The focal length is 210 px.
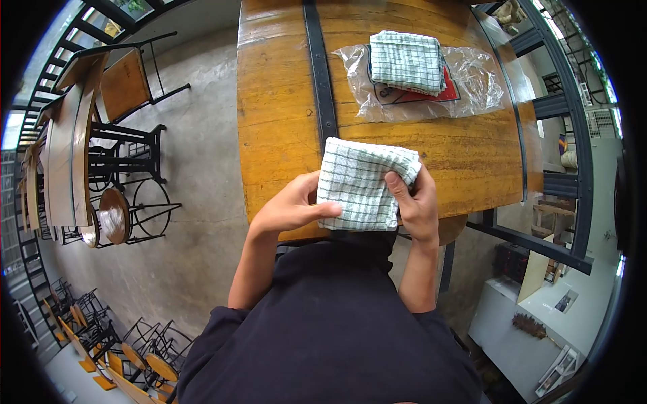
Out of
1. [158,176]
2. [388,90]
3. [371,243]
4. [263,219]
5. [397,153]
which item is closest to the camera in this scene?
[397,153]

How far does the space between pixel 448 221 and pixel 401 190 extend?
2.151 ft

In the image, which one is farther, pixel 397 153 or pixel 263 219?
pixel 263 219

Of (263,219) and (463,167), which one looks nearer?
(263,219)

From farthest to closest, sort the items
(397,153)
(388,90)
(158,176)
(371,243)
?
(158,176), (371,243), (388,90), (397,153)

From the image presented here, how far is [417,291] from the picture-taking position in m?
0.321

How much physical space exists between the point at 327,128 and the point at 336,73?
0.121 m

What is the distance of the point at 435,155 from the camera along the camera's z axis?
353 millimetres

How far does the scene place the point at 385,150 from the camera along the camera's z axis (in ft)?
0.718

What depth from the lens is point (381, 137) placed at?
348 millimetres

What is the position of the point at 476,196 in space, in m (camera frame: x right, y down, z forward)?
(0.364, -0.017, 0.365)

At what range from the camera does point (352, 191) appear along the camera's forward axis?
0.258 m

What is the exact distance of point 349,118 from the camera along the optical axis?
0.345 meters

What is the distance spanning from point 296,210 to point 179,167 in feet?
3.968

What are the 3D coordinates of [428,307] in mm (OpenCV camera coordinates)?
(223, 206, 329)

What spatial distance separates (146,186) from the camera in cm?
107.0

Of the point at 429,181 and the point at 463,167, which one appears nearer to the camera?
the point at 429,181

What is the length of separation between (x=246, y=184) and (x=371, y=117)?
25.0cm

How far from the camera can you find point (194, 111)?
42.02 inches

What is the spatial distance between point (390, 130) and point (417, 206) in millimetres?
178

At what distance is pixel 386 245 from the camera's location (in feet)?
1.917

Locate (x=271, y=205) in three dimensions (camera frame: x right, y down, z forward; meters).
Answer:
(-0.060, 0.002, 0.278)

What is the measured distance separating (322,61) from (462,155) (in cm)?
34.6
